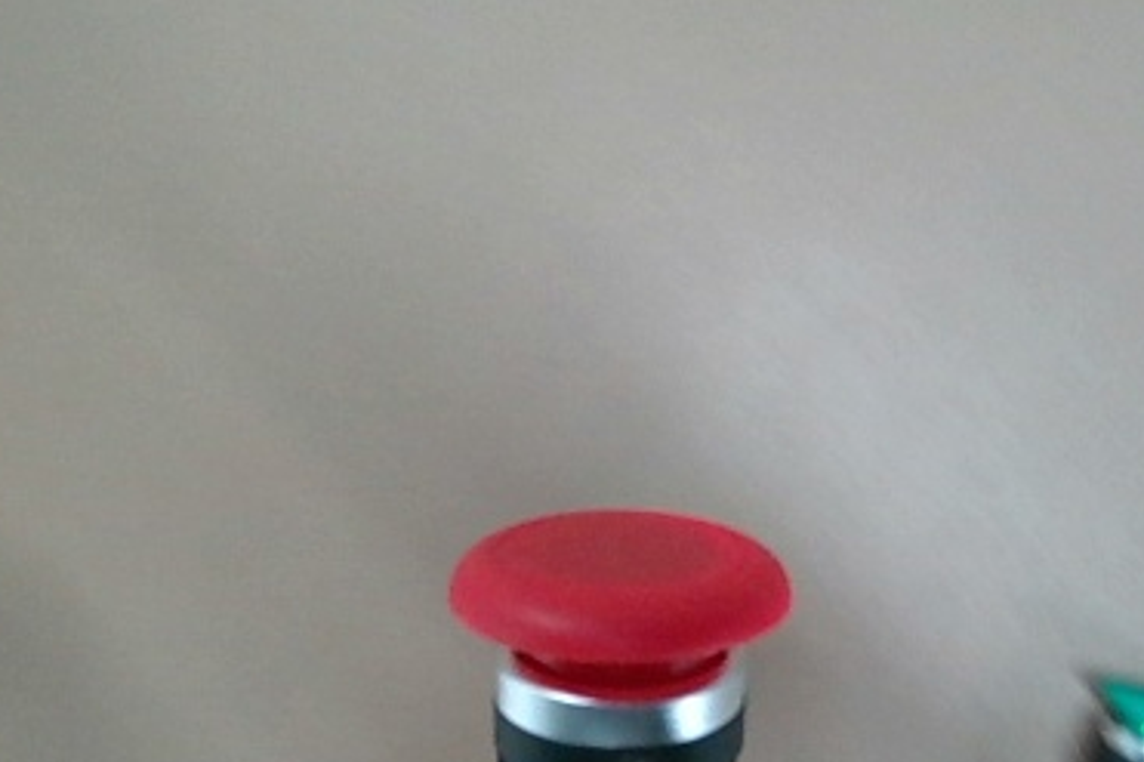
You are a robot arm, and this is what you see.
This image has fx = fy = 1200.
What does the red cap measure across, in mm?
38 mm.
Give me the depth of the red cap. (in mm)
128 mm.
